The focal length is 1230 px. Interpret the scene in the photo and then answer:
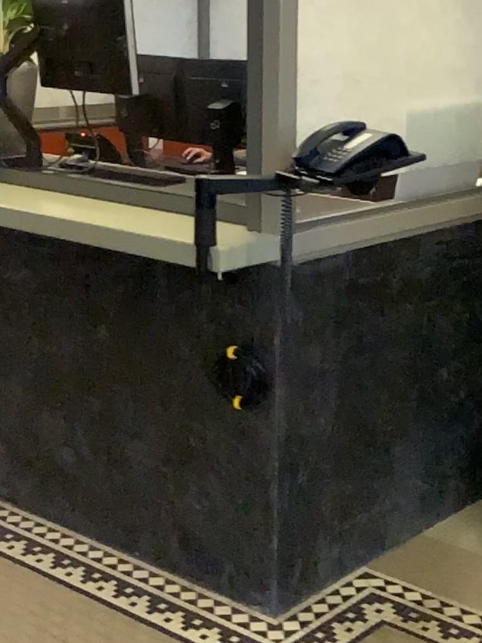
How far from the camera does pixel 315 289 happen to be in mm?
3098

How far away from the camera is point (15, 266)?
3.65 meters

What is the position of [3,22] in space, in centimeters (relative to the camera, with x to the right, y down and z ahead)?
(-80, -101, 418)

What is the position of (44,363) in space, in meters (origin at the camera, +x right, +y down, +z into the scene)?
(-0.57, 0.12, 3.64)

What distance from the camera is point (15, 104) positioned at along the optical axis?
418cm

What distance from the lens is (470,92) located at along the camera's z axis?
3512 millimetres

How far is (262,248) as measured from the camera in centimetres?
290

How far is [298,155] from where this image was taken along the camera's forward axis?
2778 mm

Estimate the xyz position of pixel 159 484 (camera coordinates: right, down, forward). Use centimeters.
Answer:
(-22, 44, 338)

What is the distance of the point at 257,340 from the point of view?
3026 millimetres

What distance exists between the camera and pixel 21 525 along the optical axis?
12.0 feet

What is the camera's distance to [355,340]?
326 centimetres
